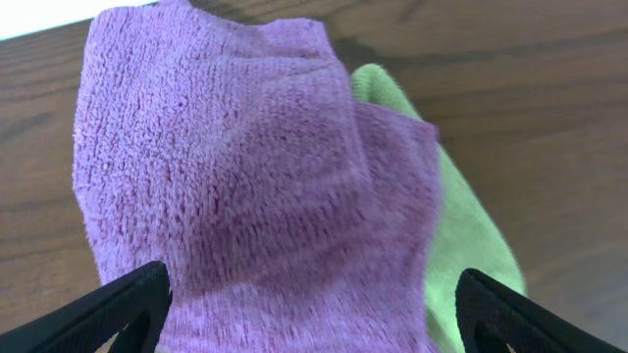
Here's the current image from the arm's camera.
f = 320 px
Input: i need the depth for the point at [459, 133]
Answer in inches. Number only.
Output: 7.5
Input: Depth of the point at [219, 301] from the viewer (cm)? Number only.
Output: 12.6
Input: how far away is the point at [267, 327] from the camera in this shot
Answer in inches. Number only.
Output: 4.9
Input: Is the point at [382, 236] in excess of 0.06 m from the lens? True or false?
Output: True.
